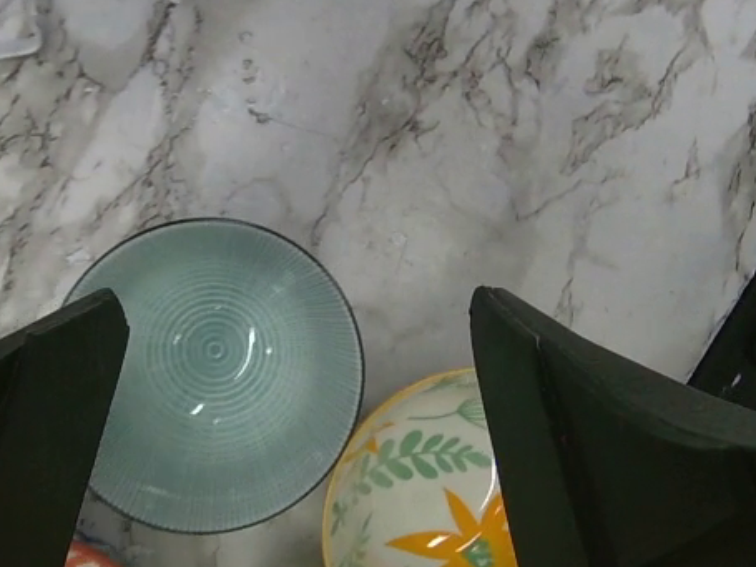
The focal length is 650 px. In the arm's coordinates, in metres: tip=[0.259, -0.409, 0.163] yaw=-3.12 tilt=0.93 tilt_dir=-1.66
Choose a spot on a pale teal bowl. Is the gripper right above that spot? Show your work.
Pale teal bowl: at (240, 394)
Spot straight below the gripper: (266, 279)
Error right in the image: about -0.011 m
Error up in the image: about -0.052 m
Image right, in the arm's axes = (cos(yaw), sin(yaw)) = (cos(-3.12), sin(-3.12)) = (-1.000, -0.022)
Image up, in the arm's axes = (-sin(yaw), cos(yaw)) = (0.022, -1.000)
Move = error right * image right + error up * image up = -0.011 * (-1.000, -0.022) + (-0.052) * (0.022, -1.000) = (0.010, 0.052) m
New position = tip + move = (0.259, -0.409) + (0.010, 0.052) = (0.269, -0.357) m
Length of the move = sqrt(0.010^2 + 0.052^2) = 0.053 m
Lined up (within 0.02 m)? 0.053 >= 0.02, so no
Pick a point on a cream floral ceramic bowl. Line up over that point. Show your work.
Cream floral ceramic bowl: at (416, 537)
Spot straight below the gripper: (266, 279)
Error right in the image: about 0.067 m
Error up in the image: about -0.117 m
Image right, in the arm's axes = (cos(yaw), sin(yaw)) = (cos(-3.12), sin(-3.12)) = (-1.000, -0.022)
Image up, in the arm's axes = (-sin(yaw), cos(yaw)) = (0.022, -1.000)
Move = error right * image right + error up * image up = 0.067 * (-1.000, -0.022) + (-0.117) * (0.022, -1.000) = (-0.070, 0.116) m
New position = tip + move = (0.259, -0.409) + (-0.070, 0.116) = (0.189, -0.293) m
Length of the move = sqrt((-0.070)^2 + 0.116^2) = 0.135 m
Lined up already (within 0.02 m)? 0.135 >= 0.02, so no
